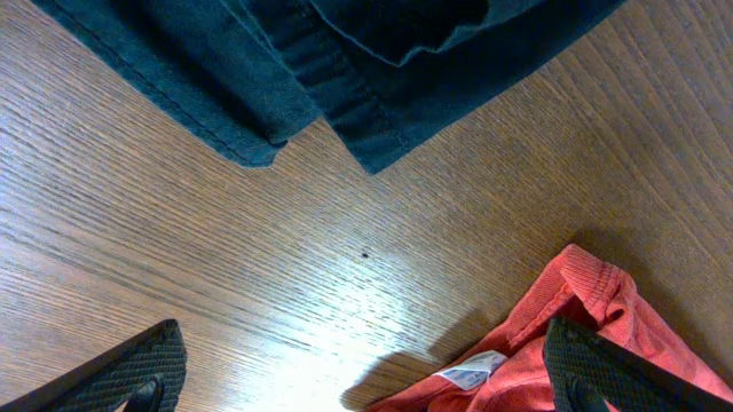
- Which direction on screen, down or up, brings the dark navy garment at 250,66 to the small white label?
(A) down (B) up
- (A) down
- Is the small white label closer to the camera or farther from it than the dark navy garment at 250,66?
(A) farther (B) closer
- (A) farther
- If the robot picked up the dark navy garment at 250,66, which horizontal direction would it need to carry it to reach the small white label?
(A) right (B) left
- (A) right
